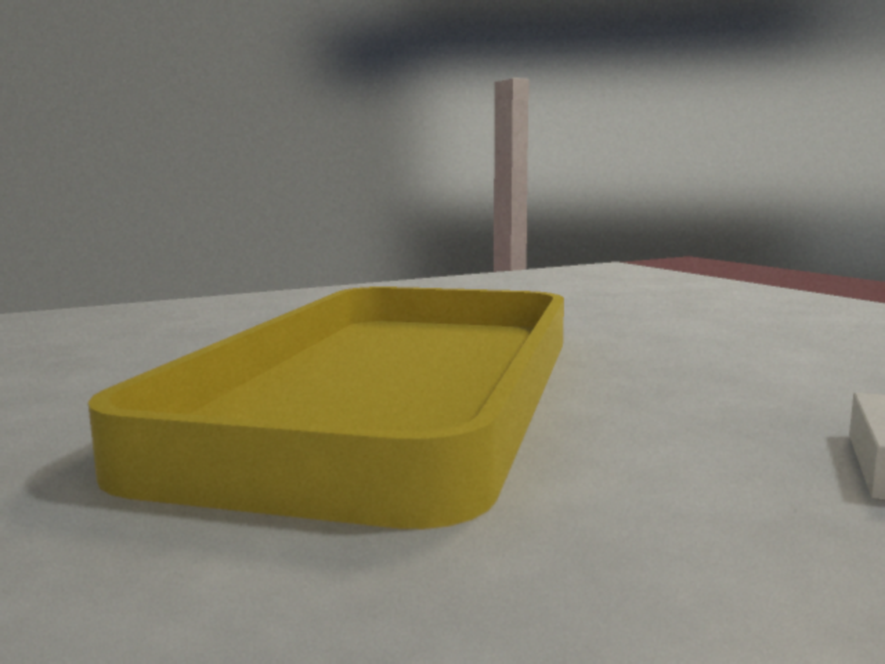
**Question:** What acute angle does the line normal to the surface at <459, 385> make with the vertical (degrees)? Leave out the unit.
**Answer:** 0

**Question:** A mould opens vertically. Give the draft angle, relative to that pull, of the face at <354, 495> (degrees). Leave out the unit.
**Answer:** 0

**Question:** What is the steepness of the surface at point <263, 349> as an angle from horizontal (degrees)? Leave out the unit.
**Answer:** 90

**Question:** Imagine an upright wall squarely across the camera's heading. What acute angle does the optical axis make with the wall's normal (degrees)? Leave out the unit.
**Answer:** 12

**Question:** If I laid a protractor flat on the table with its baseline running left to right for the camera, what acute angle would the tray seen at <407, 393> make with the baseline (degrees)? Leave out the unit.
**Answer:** 76

